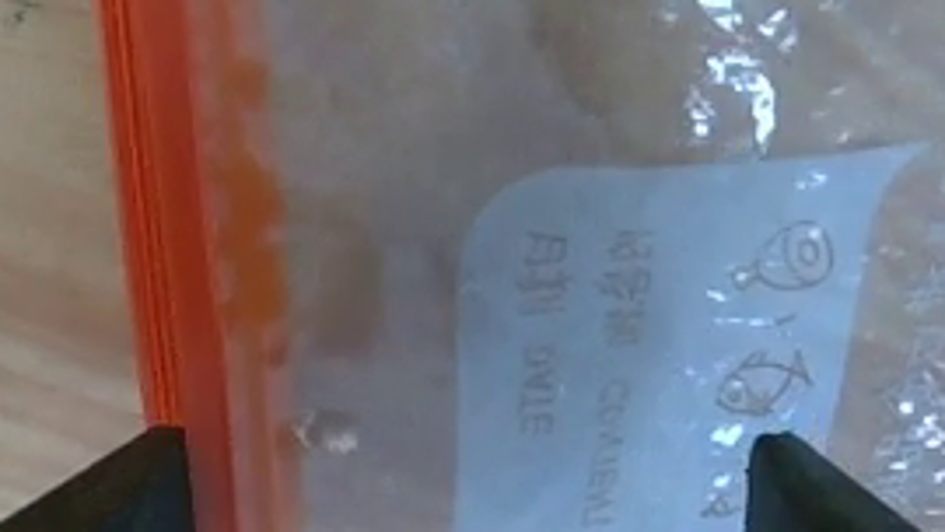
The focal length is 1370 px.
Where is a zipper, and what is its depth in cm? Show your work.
Position in the image: (173, 267)
Edge pixels: (132, 291), (282, 276)
Size in the image = sqrt((282 - 132)^2 + (291 - 276)^2) = 151 px
Physical size: about 1.7 cm
Depth = focal length * physical size / size in the image = 1370 * 1.7 / 151 = 15.4 cm
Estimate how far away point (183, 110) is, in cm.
14.8
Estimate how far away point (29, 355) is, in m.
0.158
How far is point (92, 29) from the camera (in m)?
0.143
